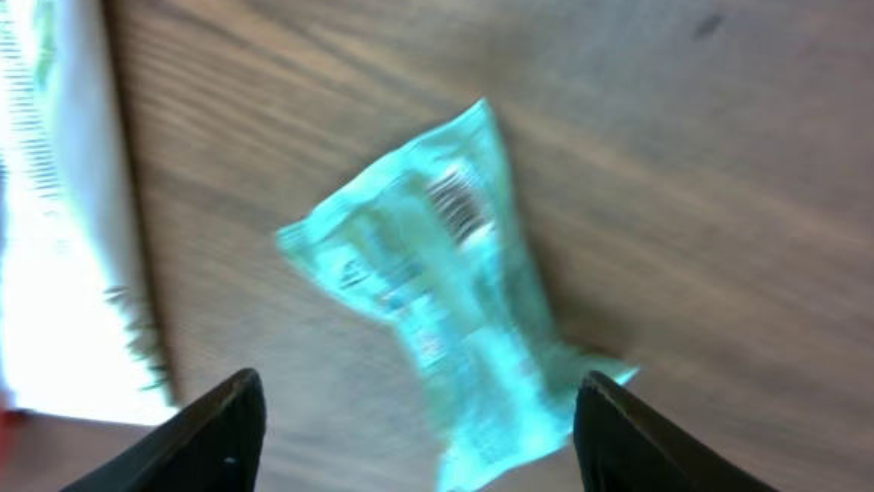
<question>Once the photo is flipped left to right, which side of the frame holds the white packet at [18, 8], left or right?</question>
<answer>right</answer>
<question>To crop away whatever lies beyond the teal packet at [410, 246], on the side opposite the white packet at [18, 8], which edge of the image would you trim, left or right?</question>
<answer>right</answer>
